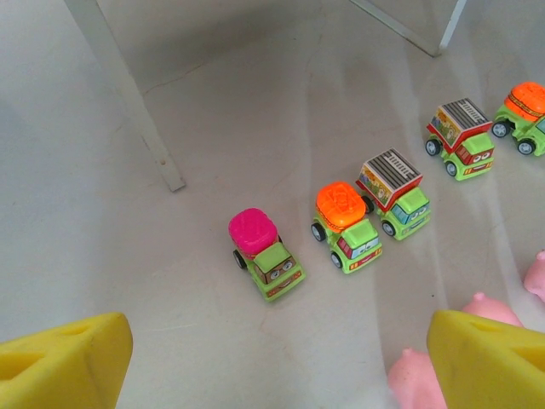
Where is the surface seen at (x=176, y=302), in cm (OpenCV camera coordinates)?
(-6.1, 6.2, 21.1)

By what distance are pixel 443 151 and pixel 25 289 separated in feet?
1.016

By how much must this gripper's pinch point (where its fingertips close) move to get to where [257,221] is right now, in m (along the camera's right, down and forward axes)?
(-0.011, -0.024, 0.107)

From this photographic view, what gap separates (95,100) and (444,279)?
1.085ft

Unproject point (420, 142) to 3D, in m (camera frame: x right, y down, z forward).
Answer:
(0.120, -0.050, 0.271)

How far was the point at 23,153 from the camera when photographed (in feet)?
0.930

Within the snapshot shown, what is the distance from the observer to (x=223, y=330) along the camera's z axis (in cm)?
20.0

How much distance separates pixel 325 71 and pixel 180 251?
0.219 m

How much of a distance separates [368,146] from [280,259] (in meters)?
0.133

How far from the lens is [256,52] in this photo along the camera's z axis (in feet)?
1.129

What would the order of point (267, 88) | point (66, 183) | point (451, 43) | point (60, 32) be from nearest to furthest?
point (66, 183), point (267, 88), point (451, 43), point (60, 32)

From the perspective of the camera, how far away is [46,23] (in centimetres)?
39.2

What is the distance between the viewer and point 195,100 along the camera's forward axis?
1.015ft

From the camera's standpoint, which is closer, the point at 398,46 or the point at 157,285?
the point at 157,285

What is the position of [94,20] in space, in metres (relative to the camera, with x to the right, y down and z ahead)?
(-0.080, -0.082, 0.148)

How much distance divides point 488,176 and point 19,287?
1.119ft

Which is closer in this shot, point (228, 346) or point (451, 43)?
point (228, 346)

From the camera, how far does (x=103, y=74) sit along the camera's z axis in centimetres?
33.6

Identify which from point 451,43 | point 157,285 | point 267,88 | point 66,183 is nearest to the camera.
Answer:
point 157,285

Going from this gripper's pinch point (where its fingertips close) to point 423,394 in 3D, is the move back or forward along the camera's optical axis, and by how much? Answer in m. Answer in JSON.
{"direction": "forward", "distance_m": 0.063}

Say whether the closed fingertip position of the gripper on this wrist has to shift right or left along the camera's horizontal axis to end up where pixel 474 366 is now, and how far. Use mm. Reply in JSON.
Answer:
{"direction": "right", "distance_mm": 43}

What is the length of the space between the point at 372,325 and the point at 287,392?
6.2 cm

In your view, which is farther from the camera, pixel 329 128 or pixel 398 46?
pixel 398 46

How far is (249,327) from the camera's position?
0.200 m

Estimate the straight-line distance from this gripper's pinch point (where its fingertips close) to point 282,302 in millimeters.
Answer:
117

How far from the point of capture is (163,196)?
0.833 feet

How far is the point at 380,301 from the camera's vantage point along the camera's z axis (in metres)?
0.205
